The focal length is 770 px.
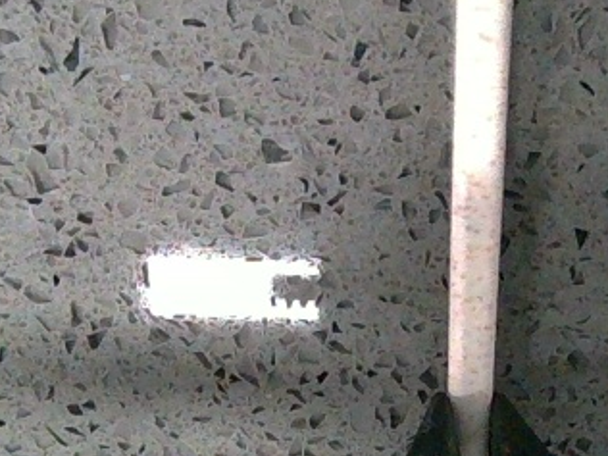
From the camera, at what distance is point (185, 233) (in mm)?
104

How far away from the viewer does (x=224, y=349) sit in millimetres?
107

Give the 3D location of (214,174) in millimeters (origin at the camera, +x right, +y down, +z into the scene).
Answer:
(-11, -7, 101)

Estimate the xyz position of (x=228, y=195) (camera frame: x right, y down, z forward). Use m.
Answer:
(-0.010, -0.004, 0.101)

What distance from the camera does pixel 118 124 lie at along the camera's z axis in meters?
0.102

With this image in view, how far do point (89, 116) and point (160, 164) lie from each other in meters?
0.011

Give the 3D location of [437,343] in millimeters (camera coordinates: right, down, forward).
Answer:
(18, 15, 101)

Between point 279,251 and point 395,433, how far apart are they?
1.19 inches

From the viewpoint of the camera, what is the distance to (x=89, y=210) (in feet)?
0.345

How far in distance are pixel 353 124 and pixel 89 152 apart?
35 millimetres

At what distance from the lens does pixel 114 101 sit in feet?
0.332

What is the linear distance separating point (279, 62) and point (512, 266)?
3.9cm

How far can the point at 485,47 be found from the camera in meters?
0.090

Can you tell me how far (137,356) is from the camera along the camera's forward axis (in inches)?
4.30

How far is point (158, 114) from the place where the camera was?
10.0 cm

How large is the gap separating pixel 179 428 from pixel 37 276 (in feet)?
0.095

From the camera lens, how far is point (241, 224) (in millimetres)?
102
